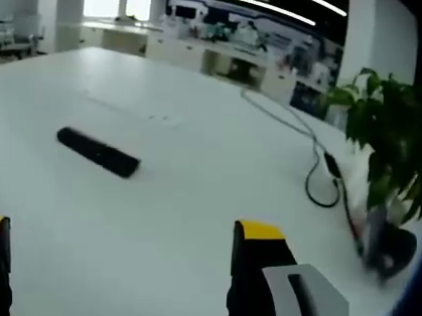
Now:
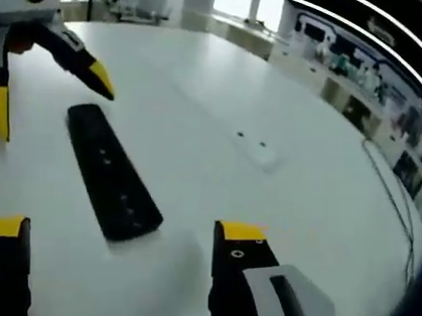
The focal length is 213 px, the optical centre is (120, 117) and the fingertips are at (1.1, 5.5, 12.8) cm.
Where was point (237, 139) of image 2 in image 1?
[150, 119]
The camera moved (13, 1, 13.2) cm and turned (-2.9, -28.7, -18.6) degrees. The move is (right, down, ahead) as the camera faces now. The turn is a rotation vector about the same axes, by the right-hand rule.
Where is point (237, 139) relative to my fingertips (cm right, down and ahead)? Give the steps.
Same point in image 1: (150, 119)
Lens distortion: too large to triangulate
Depth by eye ≈ 24.0 cm
Right of the camera ≈ 14.8 cm
Down from the camera ≈ 2.7 cm
From the fingertips = (right, down, depth) - fingertips = (14.8, 2.7, 24.0) - (1.1, 5.5, 12.8) = (13.7, -2.8, 11.2) cm
Between the fingers? no
